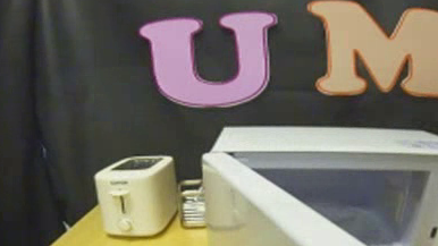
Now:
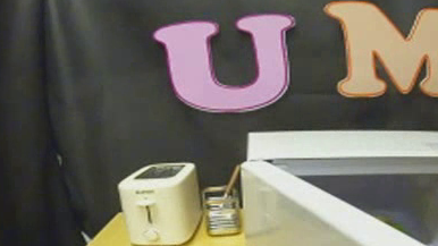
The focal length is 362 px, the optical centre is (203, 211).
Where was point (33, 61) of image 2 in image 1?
[22, 55]
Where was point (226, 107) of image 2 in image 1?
[207, 102]
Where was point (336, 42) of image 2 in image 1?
[318, 40]
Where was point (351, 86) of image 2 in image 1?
[330, 84]
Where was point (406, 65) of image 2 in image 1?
[388, 64]
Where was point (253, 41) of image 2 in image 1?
[235, 38]
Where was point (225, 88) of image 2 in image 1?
[206, 84]
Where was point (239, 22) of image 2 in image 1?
[223, 19]
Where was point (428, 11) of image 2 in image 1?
[413, 11]
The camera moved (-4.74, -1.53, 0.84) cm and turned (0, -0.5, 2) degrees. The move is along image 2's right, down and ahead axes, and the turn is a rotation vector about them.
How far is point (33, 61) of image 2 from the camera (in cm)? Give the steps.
Same point in image 1: (22, 55)
Lens distortion: too large to triangulate
Depth ≈ 75.6 cm
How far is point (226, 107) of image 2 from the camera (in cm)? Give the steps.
Same point in image 1: (207, 102)
Lens distortion: too large to triangulate
Depth ≈ 81.3 cm
